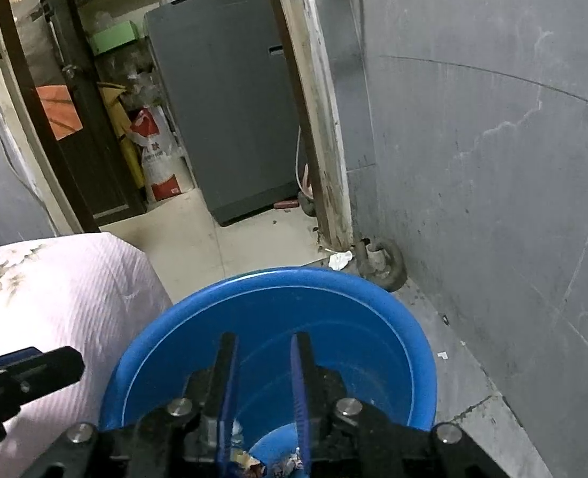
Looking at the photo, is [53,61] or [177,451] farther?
[53,61]

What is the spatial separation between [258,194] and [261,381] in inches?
35.97

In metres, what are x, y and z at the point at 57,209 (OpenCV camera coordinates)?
(-0.580, -0.085, 0.657)

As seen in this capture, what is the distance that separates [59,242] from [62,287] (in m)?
0.107

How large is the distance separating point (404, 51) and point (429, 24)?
0.334 ft

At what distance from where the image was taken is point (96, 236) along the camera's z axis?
0.353 meters

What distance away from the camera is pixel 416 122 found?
606 millimetres

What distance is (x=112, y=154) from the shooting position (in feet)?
4.415

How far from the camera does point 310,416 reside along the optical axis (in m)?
0.074

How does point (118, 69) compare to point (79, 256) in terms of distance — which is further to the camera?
point (118, 69)

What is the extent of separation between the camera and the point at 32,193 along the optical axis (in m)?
0.608

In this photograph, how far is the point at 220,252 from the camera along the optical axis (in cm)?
113.2

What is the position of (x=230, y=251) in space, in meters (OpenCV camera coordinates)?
(-0.220, 0.044, 1.126)

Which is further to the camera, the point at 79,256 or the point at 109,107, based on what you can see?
the point at 109,107

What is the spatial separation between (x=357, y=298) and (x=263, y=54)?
0.965 metres

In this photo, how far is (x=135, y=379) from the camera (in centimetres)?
25.6

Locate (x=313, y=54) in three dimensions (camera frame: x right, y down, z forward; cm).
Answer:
(5.5, -43.0, 67.7)

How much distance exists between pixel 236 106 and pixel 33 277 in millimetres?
906

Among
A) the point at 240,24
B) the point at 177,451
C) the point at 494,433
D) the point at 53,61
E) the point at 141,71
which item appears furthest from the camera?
the point at 141,71

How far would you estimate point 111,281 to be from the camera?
0.306 m

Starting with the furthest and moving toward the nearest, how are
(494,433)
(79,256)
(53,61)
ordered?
(53,61)
(494,433)
(79,256)

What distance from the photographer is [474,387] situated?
577 millimetres

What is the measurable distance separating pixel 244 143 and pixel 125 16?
4.222 feet
